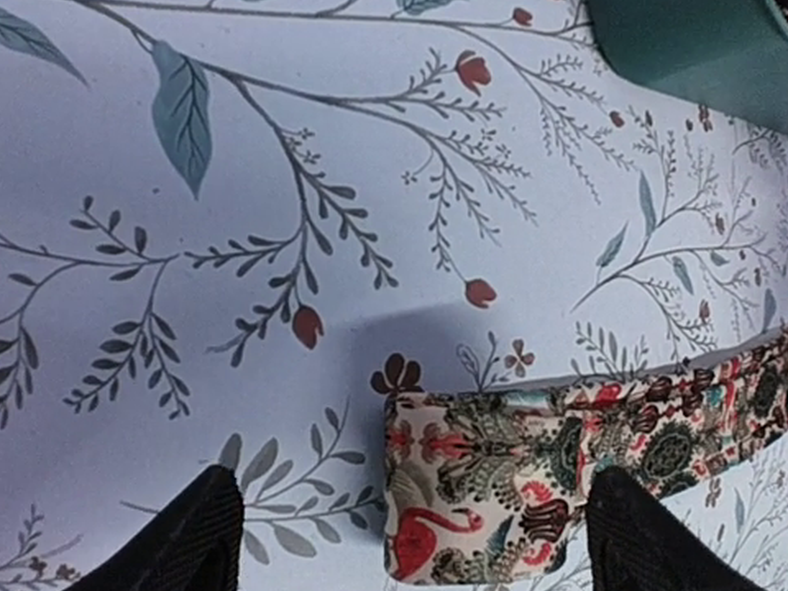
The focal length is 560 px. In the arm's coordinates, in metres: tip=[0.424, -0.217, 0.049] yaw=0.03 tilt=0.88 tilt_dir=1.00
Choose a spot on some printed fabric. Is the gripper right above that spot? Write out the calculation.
Printed fabric: at (490, 471)
Going straight down, the gripper lands at: (312, 455)
Error right in the image ~ 0.030 m
Error up in the image ~ -0.001 m
Image right, in the arm's axes = (cos(yaw), sin(yaw)) = (cos(0.03), sin(0.03)) = (1.000, 0.030)
Image up, in the arm's axes = (-sin(yaw), cos(yaw)) = (-0.030, 1.000)
Move = error right * image right + error up * image up = 0.030 * (1.000, 0.030) + (-0.001) * (-0.030, 1.000) = (0.030, 0.000) m
New position = tip + move = (0.424, -0.217) + (0.030, 0.000) = (0.454, -0.217) m
Length of the move = sqrt(0.030**2 + 0.000**2) = 0.030 m
Lined up (within 0.02 m)? 0.030 >= 0.02, so no
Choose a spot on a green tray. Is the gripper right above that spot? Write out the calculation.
Green tray: at (690, 25)
Going straight down, the gripper lands at: (312, 455)
Error right in the image ~ 0.125 m
Error up in the image ~ 0.144 m
Image right, in the arm's axes = (cos(yaw), sin(yaw)) = (cos(0.03), sin(0.03)) = (1.000, 0.030)
Image up, in the arm's axes = (-sin(yaw), cos(yaw)) = (-0.030, 1.000)
Move = error right * image right + error up * image up = 0.125 * (1.000, 0.030) + 0.144 * (-0.030, 1.000) = (0.121, 0.148) m
New position = tip + move = (0.424, -0.217) + (0.121, 0.148) = (0.545, -0.069) m
Length of the move = sqrt(0.121**2 + 0.148**2) = 0.191 m
Lined up (within 0.02 m)? 0.191 >= 0.02, so no
